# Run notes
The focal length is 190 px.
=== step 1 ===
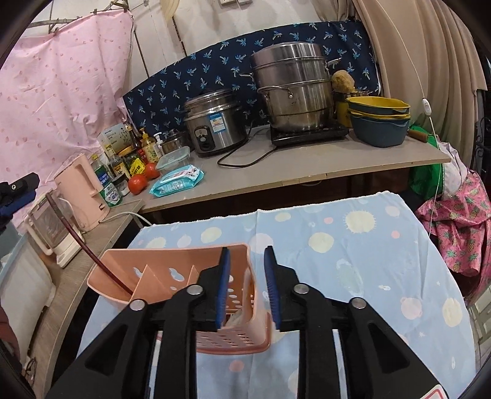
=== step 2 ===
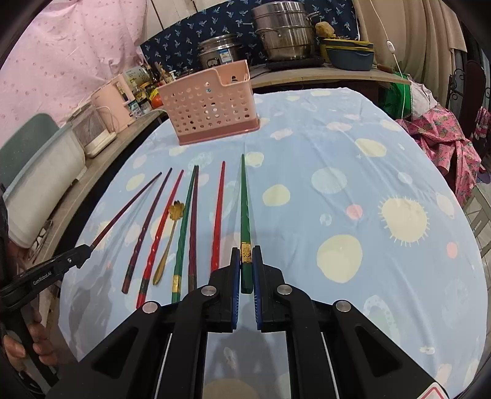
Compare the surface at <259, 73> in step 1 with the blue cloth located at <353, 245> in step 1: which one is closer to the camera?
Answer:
the blue cloth located at <353, 245> in step 1
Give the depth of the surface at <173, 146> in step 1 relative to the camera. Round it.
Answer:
approximately 0.90m
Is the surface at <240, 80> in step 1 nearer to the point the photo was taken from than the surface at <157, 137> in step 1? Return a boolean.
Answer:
true
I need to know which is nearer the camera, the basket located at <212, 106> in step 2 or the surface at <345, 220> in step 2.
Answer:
the surface at <345, 220> in step 2
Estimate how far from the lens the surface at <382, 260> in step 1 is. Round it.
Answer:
approximately 0.24m
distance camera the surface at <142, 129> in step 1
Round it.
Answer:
approximately 0.82m
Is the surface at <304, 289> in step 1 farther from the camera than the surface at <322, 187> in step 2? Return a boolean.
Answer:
false
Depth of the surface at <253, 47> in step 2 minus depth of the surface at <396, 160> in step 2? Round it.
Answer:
approximately 0.69m
